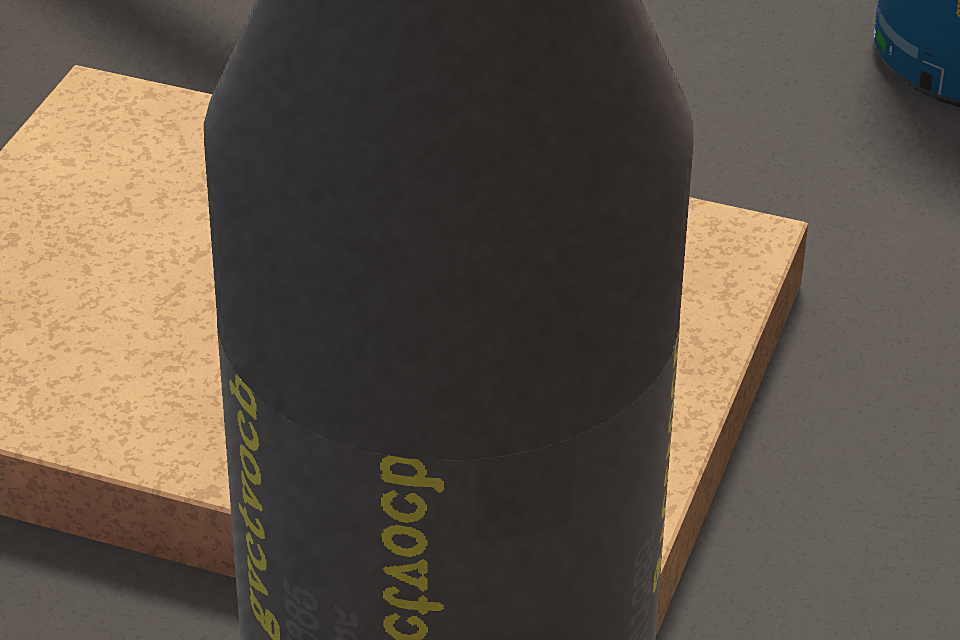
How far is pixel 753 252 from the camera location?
630 millimetres

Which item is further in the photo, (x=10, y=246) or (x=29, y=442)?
(x=10, y=246)

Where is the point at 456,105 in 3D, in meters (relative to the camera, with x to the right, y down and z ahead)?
(-0.003, -0.030, 0.351)

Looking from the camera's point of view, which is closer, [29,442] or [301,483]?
[301,483]

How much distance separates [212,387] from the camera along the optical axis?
0.59 m

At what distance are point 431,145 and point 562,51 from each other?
23mm

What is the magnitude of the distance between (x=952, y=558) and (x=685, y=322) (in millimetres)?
86

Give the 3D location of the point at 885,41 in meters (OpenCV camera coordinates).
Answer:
(0.118, -0.081, 0.725)

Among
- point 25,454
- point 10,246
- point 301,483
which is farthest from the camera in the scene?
point 10,246

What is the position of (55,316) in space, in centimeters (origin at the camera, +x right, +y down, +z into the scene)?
(-10.4, -0.1, 60.8)

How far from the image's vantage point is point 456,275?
0.36 m

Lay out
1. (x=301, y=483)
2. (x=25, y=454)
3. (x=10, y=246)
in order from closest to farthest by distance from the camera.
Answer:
(x=301, y=483)
(x=25, y=454)
(x=10, y=246)

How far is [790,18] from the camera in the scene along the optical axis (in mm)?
754

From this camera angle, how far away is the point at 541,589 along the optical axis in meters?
0.40

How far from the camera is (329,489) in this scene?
39.0cm

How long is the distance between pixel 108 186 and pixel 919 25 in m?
0.23

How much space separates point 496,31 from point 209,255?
28.8 cm

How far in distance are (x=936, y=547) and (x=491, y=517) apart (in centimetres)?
21.9

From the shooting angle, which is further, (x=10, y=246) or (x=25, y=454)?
(x=10, y=246)

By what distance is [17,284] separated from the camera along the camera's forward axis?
0.62 meters

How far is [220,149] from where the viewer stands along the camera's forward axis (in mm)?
375

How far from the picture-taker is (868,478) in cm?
59.8

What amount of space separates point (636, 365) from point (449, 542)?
4.1 centimetres
